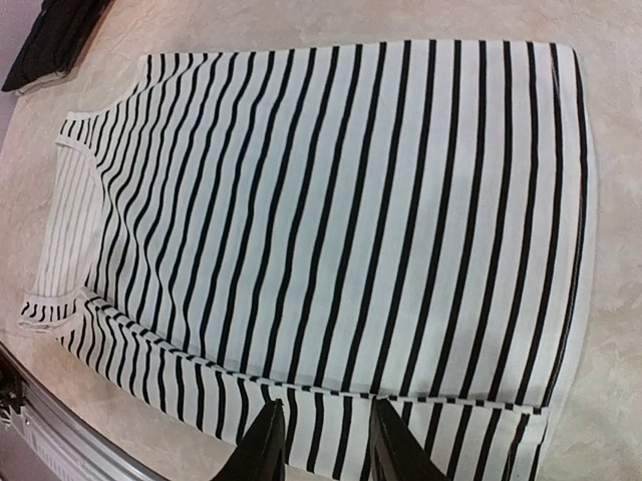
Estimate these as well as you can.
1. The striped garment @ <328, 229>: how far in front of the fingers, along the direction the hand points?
141 millimetres
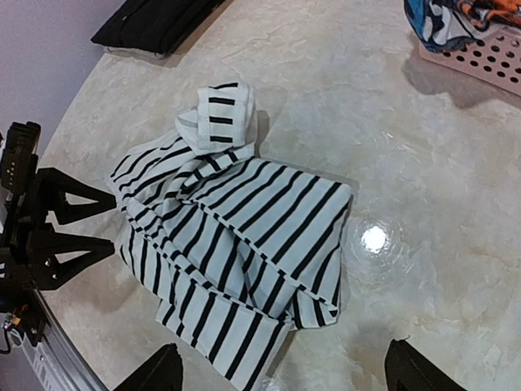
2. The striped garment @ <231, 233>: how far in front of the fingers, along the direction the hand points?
147 millimetres
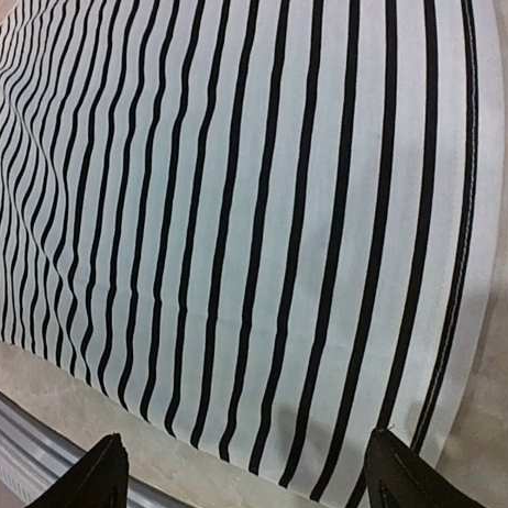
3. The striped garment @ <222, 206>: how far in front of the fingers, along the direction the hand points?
116 millimetres
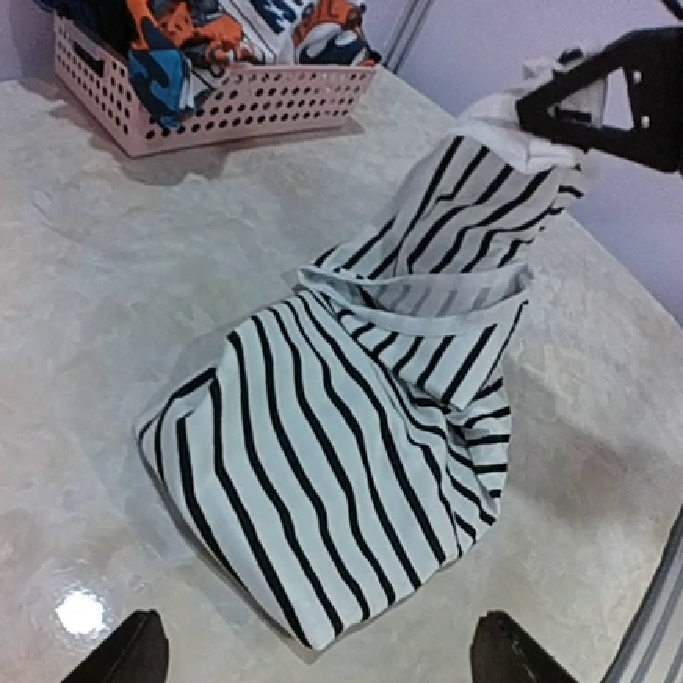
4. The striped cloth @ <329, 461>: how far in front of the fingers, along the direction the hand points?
170 millimetres
